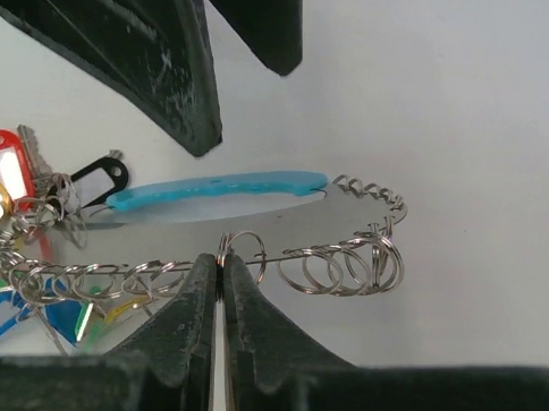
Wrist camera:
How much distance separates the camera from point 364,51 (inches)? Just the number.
15.4
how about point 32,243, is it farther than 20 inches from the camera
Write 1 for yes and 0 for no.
0
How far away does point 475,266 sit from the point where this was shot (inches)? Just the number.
13.6
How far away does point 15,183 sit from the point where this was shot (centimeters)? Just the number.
24.1
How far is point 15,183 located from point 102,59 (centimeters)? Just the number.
13.6
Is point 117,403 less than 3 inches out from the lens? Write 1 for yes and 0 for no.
1
